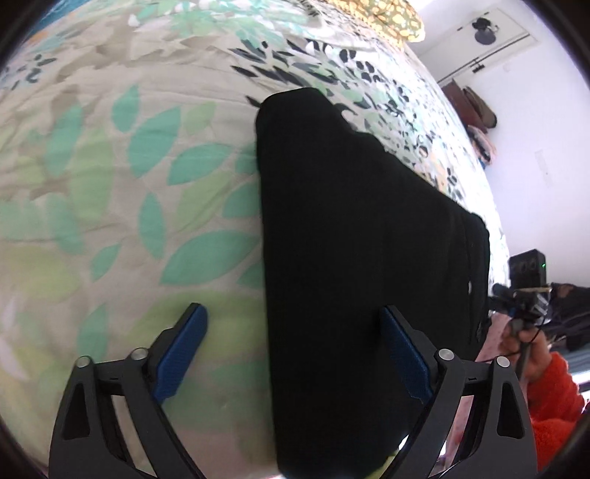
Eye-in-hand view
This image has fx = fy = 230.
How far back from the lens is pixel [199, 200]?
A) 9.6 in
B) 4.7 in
B
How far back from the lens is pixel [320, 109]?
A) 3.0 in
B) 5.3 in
B
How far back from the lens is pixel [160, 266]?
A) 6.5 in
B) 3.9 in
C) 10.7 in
B
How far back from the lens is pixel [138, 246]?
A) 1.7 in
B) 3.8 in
B
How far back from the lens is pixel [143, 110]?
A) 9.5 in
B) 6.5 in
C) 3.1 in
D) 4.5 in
D
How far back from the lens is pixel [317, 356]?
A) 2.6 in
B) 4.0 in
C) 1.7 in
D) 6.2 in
B
